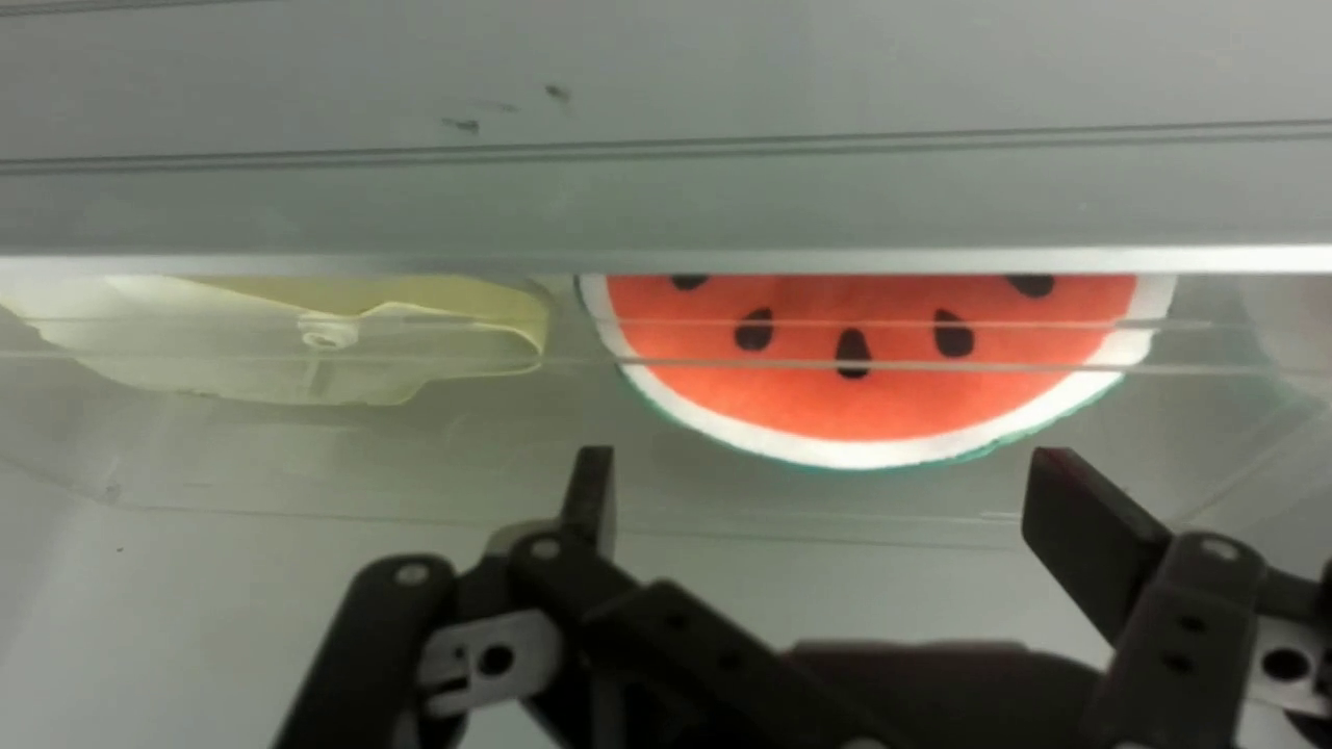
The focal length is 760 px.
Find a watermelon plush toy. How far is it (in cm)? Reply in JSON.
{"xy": [864, 407], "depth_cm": 17.3}
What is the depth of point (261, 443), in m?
0.277
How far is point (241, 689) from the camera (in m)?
0.248
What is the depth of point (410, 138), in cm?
12.9
